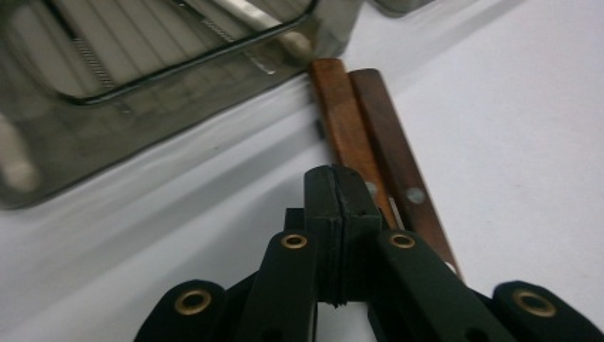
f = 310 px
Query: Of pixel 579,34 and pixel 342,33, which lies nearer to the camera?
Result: pixel 342,33
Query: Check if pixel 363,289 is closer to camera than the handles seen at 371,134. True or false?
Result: true
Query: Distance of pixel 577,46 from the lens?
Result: 7.3 inches
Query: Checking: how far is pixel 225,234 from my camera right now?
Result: 4.2 inches
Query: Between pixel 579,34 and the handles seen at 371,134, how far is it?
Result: 6.8 inches
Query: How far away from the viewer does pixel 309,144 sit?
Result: 5.0 inches
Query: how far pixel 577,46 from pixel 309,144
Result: 7.2 inches
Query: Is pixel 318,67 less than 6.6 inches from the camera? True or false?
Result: true
